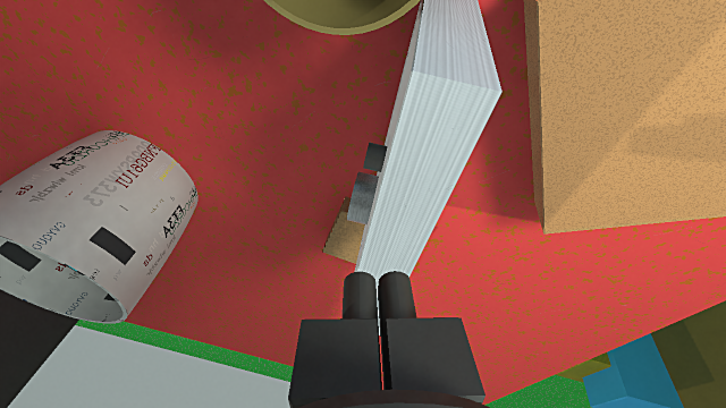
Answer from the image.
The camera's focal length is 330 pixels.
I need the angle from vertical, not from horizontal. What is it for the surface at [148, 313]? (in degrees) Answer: 90°
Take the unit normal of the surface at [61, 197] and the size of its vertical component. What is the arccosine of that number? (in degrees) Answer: 88°
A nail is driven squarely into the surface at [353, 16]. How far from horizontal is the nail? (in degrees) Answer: 1°
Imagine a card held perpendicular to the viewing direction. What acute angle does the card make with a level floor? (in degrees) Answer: 46°
